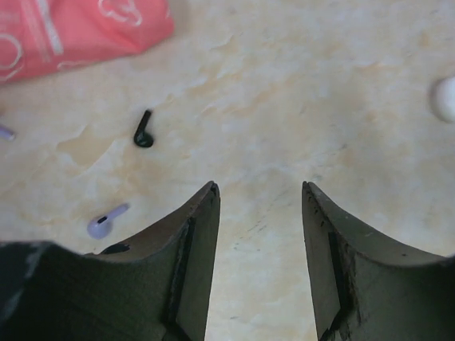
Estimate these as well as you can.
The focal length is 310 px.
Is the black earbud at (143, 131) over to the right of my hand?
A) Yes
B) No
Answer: B)
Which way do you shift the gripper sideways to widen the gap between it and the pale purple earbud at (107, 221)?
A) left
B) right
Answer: B)
